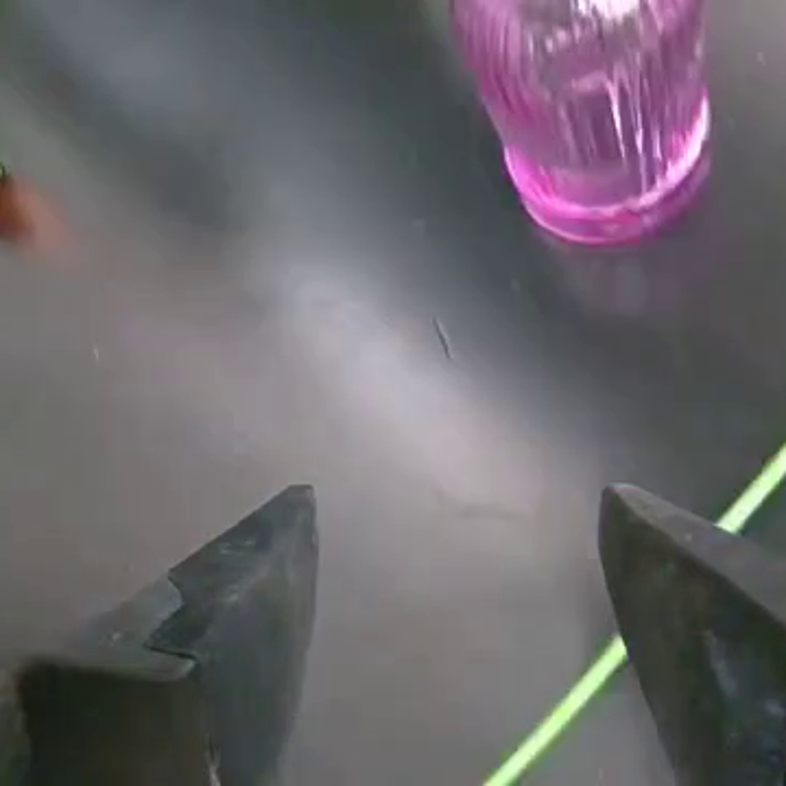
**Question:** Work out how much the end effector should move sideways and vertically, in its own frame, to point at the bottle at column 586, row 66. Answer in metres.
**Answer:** Right: 0.030 metres, up: 0.069 metres

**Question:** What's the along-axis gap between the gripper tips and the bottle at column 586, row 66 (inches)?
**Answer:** 3.3 inches

